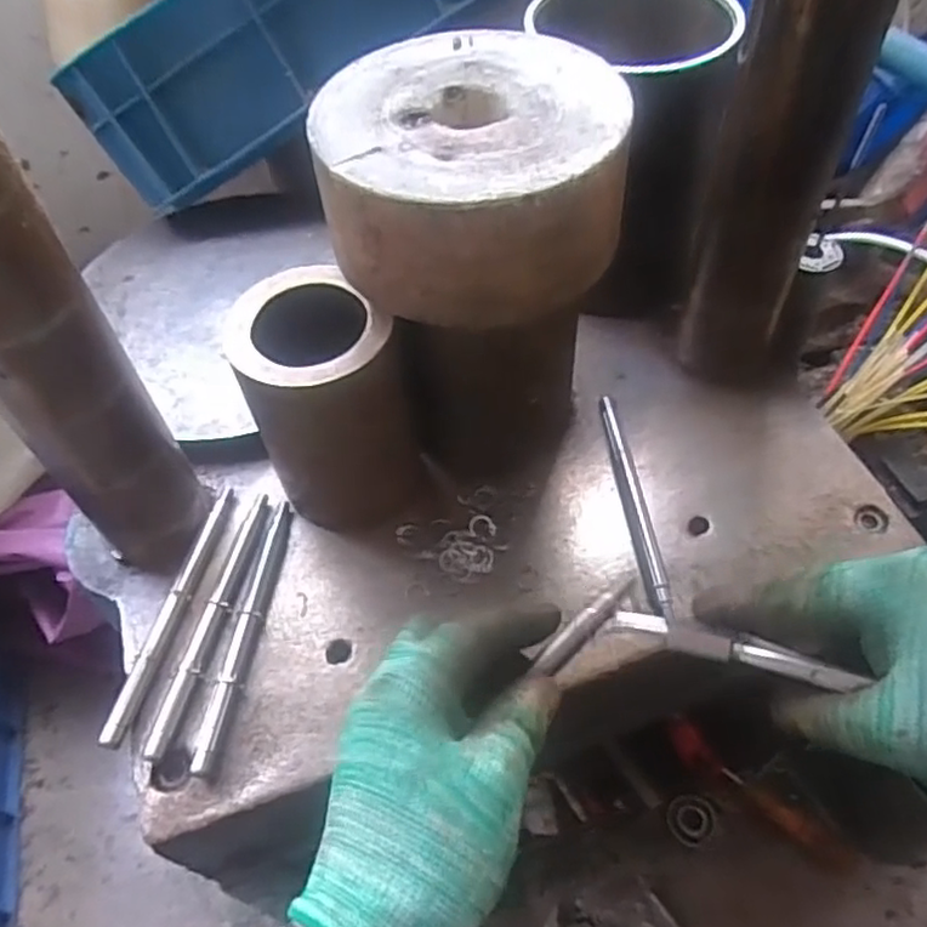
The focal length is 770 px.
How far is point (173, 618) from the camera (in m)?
0.439
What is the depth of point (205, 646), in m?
0.436
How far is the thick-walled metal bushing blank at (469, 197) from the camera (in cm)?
37.3
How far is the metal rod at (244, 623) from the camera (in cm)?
43.4
